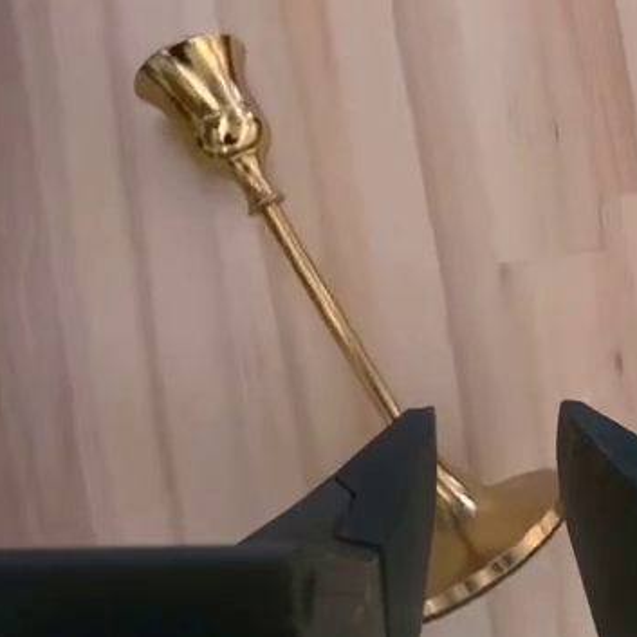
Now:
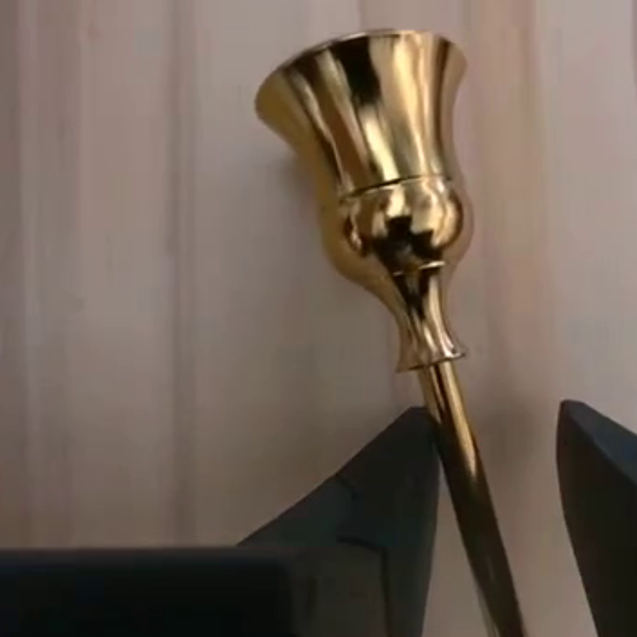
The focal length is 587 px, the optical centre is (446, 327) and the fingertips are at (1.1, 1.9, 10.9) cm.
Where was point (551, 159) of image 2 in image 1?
[348, 109]
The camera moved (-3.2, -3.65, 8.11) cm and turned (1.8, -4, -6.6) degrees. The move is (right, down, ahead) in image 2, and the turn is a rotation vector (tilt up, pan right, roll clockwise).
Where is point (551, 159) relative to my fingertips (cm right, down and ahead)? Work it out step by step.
In image 1: (348, 109)
Lens distortion: small
Corrected for the turn = (348, 109) rotated by (-1.8, 4, 6.6) degrees = (415, 124)
Shift in x = 415 - 551 = -136 px
Pixels from centre = 415 - 446 = -31 px
Depth = (focal length × move right - pixels from centre × move ahead) / shift = (587 × (-3.2) - (-31) × 8.11) / (-136) = (-1878.4 - (-251.41)) / (-136) = -1626.99 / (-136) = 12.0 cm
Right of the camera = (x - centre x) × depth / focal length = (551 - 446) × 12.0 / 587 = 2.1 cm
Down from the camera = (y - centre y) × depth / focal length = (159 - 327) × 12.0 / 587 = -3.4 cm
From the fingertips = (right, down, depth) - fingertips = (2.1, -3.4, 12.0) - (1.1, 1.9, 10.9) = (1.0, -5.3, 1.1) cm
Would closing now pinch that exact spot? no
